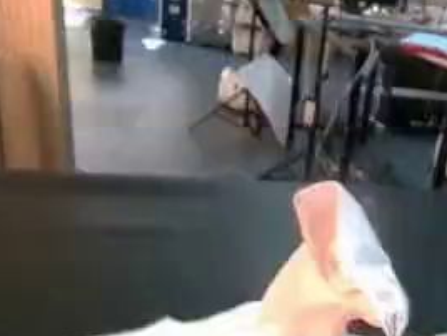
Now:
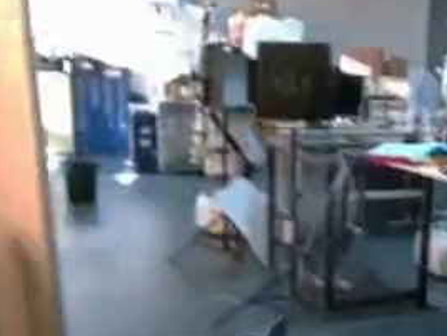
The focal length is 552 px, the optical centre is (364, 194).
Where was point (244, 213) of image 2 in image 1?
[266, 90]
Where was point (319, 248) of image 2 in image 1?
[338, 134]
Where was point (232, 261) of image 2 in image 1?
[250, 137]
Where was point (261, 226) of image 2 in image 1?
[282, 105]
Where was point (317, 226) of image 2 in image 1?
[339, 112]
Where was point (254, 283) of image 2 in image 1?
[269, 161]
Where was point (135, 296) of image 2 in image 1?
[151, 159]
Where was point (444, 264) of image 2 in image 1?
out of view
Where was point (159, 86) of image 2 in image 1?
out of view
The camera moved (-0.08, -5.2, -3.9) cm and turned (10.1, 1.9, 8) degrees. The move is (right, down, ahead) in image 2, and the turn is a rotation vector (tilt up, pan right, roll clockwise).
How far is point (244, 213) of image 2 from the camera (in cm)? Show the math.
Same point in image 1: (266, 90)
Lens distortion: small
With the camera's turn undone = (266, 90) rotated by (-10.1, -1.9, -8) degrees = (242, 204)
Parallax in y = 204 - 213 = -9 px, too small to triangulate
Depth by eye ≈ 375.0 cm
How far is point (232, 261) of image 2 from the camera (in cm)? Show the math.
Same point in image 1: (250, 137)
Lens distortion: small
With the camera's turn undone = (250, 137) rotated by (-10.1, -1.9, -8) degrees = (231, 252)
Parallax in y = 252 - 261 = -9 px, too small to triangulate
Depth by eye ≈ 357.5 cm
